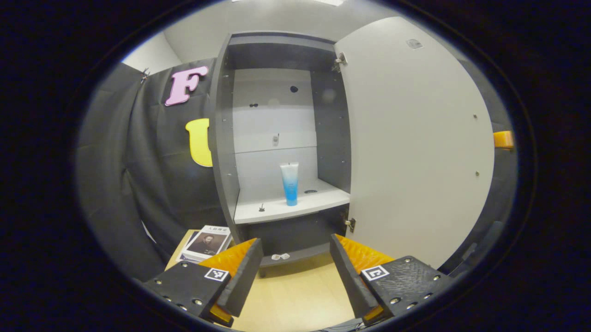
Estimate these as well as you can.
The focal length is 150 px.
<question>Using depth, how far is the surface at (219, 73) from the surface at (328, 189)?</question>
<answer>550 mm</answer>
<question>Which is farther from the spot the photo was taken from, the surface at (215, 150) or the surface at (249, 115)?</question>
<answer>the surface at (249, 115)</answer>
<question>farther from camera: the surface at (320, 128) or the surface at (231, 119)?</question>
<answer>the surface at (320, 128)</answer>
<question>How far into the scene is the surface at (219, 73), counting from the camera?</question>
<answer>254 mm</answer>
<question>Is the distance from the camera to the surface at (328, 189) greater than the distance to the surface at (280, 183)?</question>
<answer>no</answer>
